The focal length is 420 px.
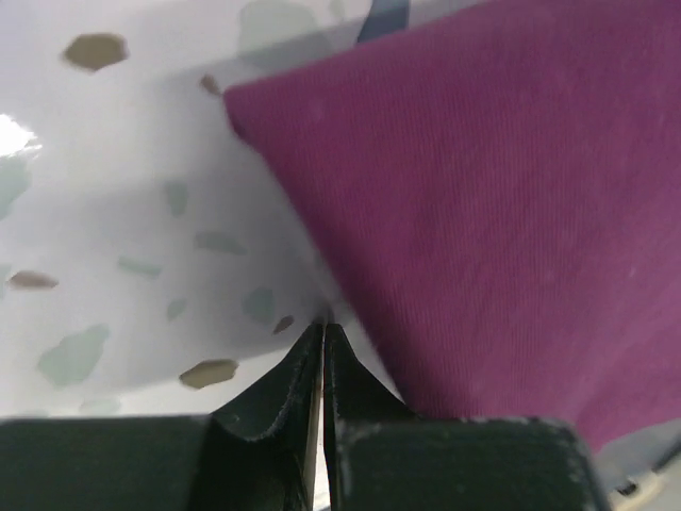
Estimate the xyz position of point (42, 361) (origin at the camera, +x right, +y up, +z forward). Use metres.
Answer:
(-0.084, -0.028, 0.112)

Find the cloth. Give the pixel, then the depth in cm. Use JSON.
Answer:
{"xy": [479, 202], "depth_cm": 10.7}

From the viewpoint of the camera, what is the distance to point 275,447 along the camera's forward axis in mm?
42

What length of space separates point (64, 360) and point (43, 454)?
0.333 ft

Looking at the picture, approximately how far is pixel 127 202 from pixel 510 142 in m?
0.093

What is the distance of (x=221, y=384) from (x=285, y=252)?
59 mm

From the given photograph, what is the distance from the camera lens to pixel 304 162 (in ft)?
0.308

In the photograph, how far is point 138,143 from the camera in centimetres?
9.0

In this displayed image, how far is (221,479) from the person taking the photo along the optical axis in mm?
35

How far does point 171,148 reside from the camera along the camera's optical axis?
0.093 m

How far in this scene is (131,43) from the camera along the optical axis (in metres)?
0.078

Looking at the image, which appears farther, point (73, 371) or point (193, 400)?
point (193, 400)

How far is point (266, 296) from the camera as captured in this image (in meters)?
0.131

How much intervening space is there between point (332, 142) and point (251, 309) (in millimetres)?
64

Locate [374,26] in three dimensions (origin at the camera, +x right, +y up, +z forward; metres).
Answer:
(0.006, 0.053, 0.094)

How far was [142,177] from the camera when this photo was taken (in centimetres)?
9.4

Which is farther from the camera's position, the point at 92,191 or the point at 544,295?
the point at 544,295
